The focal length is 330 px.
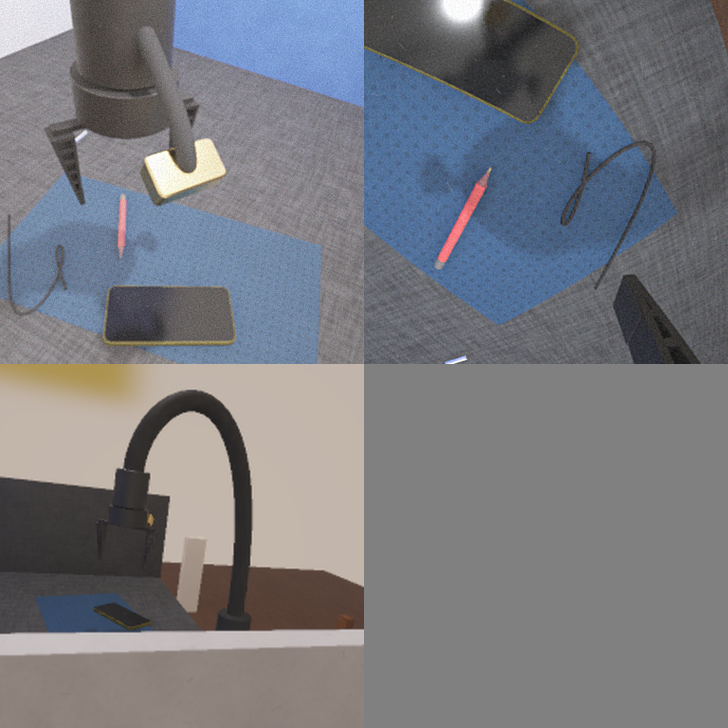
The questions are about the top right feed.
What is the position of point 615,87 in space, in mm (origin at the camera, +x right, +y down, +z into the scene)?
(54, -70, 242)

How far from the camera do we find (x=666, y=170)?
0.930 feet

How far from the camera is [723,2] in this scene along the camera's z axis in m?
1.088

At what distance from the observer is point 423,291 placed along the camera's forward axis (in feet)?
1.026

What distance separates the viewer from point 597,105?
0.246 metres

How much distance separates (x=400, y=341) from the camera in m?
0.351

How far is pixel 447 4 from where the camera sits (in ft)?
0.617

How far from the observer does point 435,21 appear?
7.55 inches

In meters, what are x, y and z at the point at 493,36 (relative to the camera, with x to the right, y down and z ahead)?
(-0.032, -0.096, 0.203)

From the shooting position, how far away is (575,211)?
0.947 feet

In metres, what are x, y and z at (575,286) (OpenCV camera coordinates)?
(0.034, 0.108, 0.335)

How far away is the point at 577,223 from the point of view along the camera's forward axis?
0.968 feet
